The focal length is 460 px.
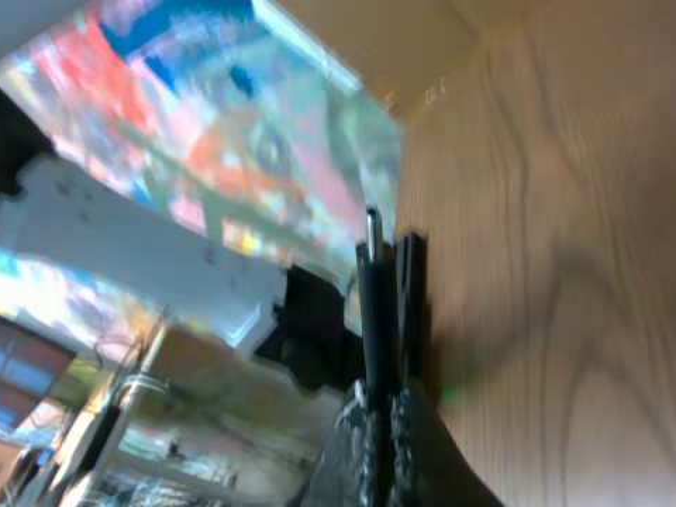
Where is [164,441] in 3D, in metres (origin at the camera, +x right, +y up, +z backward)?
(-0.648, -0.706, -1.765)

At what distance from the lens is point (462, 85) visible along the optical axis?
2.399 ft

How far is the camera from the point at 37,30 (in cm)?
23.5

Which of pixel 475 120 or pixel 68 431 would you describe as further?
pixel 68 431

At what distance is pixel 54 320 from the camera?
1563 mm

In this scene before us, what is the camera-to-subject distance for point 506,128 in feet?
1.831

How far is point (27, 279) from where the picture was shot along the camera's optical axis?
4.853 ft

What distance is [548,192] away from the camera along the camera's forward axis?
438 millimetres

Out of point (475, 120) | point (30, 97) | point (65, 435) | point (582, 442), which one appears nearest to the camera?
point (582, 442)

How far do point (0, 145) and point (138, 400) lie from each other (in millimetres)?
1245

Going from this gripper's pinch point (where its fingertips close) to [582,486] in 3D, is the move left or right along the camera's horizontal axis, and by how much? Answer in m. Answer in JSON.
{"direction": "right", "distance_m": 0.146}

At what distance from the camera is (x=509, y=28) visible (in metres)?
0.701

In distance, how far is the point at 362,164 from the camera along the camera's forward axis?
0.967 m

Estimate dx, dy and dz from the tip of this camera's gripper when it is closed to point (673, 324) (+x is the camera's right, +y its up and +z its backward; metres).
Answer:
(0.211, -0.012, -0.183)

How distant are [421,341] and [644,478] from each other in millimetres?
247

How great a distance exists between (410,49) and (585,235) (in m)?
0.530

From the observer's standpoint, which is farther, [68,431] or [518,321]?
[68,431]

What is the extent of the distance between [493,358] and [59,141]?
42.80 inches

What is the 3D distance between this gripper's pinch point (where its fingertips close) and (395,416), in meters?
0.017

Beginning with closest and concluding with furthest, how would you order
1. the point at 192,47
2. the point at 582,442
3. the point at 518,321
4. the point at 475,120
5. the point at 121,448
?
the point at 582,442, the point at 518,321, the point at 475,120, the point at 192,47, the point at 121,448

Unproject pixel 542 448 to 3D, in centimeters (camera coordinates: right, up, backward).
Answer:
(14.4, -13.7, -30.9)

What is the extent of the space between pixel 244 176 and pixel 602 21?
0.759 m

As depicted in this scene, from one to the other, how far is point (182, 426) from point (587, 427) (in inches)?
59.71

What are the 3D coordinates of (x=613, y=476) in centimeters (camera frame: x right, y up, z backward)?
(16.7, -13.5, -26.3)

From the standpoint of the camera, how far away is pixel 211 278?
0.365 m

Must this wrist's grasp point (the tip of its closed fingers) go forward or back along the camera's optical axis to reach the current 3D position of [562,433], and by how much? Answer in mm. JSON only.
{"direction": "forward", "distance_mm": 208}

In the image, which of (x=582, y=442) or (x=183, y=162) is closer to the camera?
(x=582, y=442)
